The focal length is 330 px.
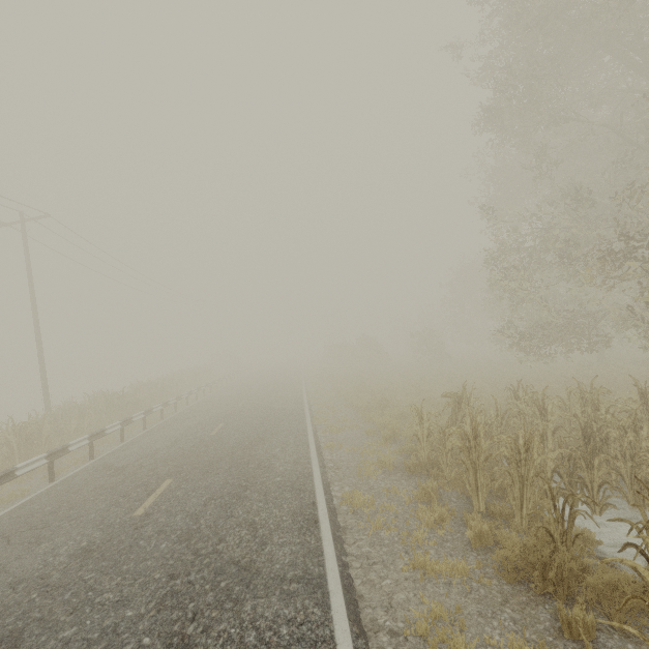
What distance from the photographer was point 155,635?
3.66 metres

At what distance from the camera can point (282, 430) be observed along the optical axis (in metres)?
12.2

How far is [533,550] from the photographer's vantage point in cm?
423

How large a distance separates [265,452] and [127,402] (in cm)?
1250

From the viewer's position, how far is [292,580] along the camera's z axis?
14.4ft

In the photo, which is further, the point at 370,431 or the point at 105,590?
the point at 370,431

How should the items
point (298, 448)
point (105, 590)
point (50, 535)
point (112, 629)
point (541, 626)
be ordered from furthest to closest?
point (298, 448), point (50, 535), point (105, 590), point (112, 629), point (541, 626)

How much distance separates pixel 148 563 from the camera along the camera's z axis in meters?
4.95

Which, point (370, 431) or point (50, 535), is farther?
point (370, 431)

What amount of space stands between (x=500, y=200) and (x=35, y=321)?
30470mm

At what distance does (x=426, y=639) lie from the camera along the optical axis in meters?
3.55

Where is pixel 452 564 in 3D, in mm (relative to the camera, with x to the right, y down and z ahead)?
(1770, 3319, 4537)

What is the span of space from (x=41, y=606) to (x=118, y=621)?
129cm

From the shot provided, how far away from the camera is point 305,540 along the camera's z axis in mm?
5264

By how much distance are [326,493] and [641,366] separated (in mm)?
18749

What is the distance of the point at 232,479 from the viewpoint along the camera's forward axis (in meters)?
7.88

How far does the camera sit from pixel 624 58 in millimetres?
12472

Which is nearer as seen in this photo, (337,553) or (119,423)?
(337,553)

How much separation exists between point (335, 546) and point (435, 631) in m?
1.85

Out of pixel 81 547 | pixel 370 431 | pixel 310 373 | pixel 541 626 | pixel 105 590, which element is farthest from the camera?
pixel 310 373

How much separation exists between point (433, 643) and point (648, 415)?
6.93 meters
